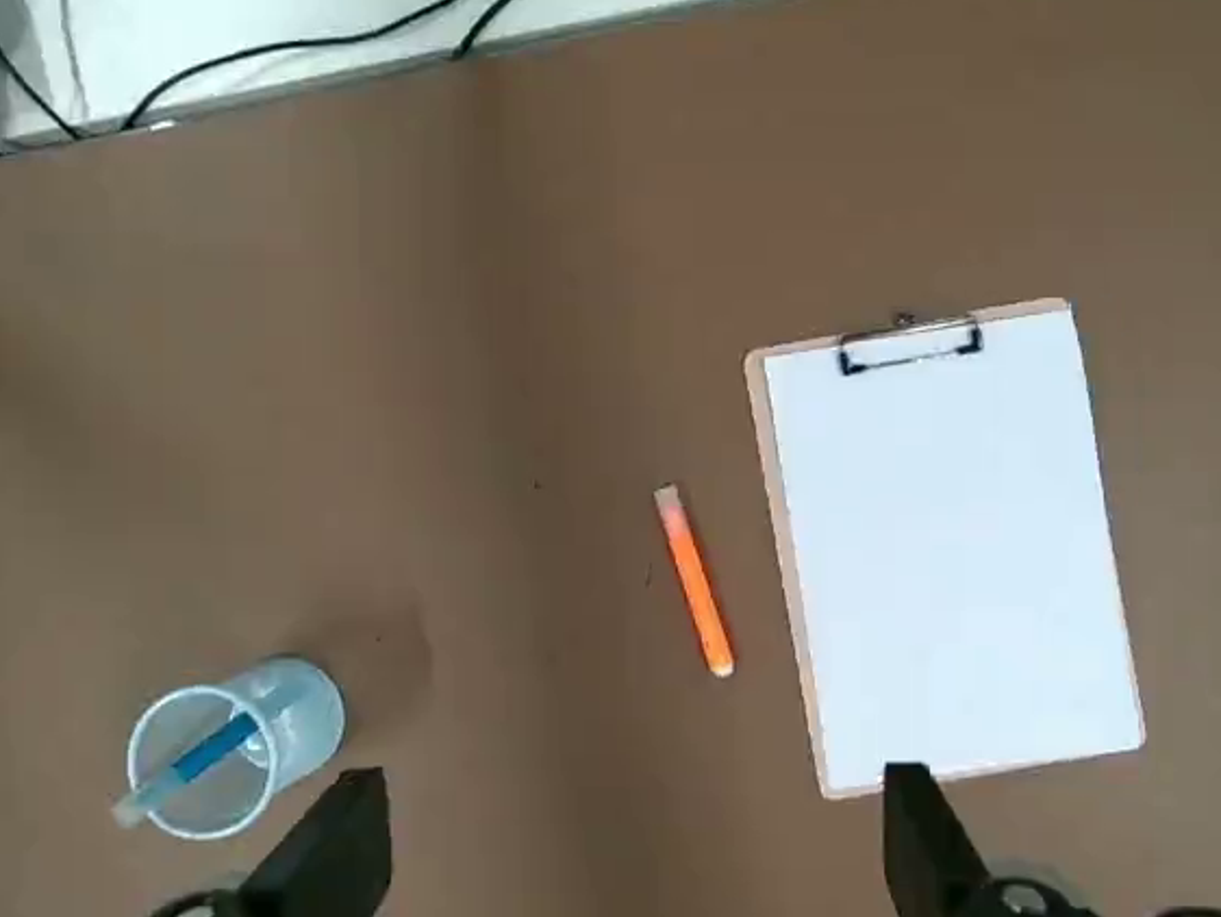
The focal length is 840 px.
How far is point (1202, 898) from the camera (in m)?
0.56
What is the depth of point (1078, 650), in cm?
56.7
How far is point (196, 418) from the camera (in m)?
0.59
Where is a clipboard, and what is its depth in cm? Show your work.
Position in the image: (946, 550)
Edge pixels: (908, 328), (982, 774)
Size in pixels = sqrt((982 - 908)^2 + (774 - 328)^2) = 452 px
Real size: about 30.6 cm
Depth = focal length * real size / size in pixels = 840 * 30.6 / 452 = 56.9 cm
